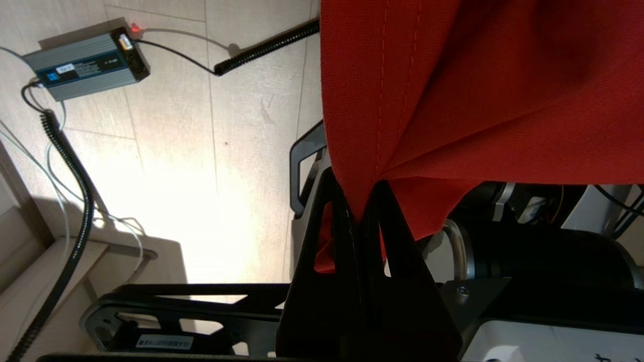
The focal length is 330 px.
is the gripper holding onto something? yes, its black fingers are pinching some red fabric.
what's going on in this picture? a black gripper is pinching a piece of red cloth above a pale floor, with a grey box, some cables and black equipment around it.
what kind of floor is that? it's a pale, wood-look plank floor.
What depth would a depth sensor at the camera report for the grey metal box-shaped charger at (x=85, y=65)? 73.1 centimetres.
